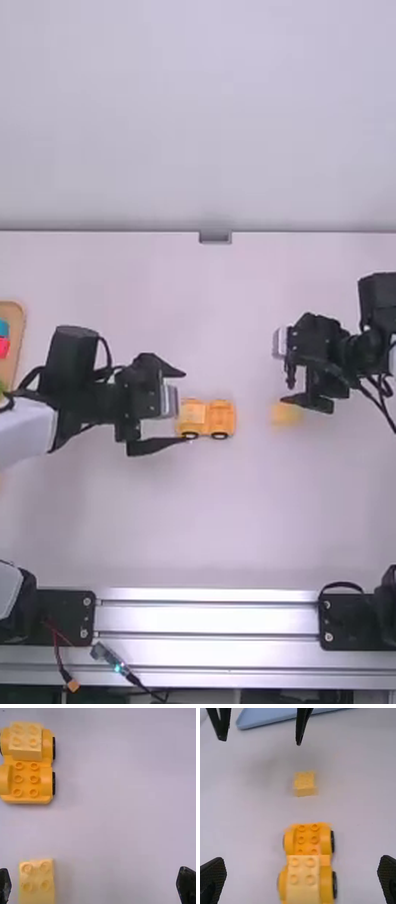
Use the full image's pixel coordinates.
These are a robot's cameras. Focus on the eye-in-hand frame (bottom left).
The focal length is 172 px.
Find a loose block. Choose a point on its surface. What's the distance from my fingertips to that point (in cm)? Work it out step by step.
Where the fingertips would meet: pixel (94, 877), depth: about 9.5 cm
Loose block: pixel (37, 886), depth: about 15.8 cm
Forward = object depth - fingertip depth = 15.8 - 9.5 = 6.3 cm
Right of the fingertips: about -5.2 cm
Down from the fingertips: about 3.1 cm
Distance = sqrt(forward^2 + right^2 + down^2) = sqrt(6.3^2 + (-5.2)^2 + 3.1^2) = 8.7 cm
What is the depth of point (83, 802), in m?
0.21
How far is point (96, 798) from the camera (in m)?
0.22
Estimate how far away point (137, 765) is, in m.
0.25
